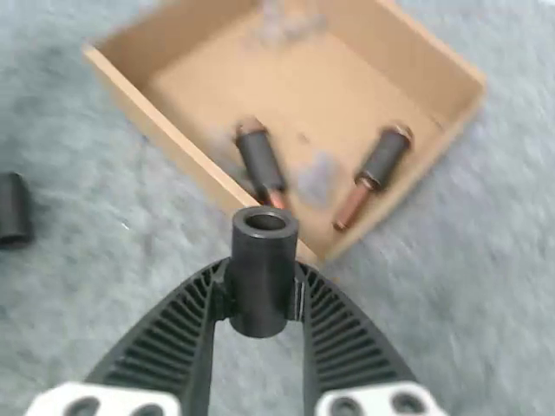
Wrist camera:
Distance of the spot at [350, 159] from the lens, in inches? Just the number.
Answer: 9.3
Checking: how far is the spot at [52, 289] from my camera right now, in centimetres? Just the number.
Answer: 19.1
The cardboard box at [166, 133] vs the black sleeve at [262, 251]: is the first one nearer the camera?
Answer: no
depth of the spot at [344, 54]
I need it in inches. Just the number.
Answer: 10.8
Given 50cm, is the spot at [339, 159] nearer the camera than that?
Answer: yes
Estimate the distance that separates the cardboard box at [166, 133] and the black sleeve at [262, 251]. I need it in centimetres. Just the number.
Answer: 10.9
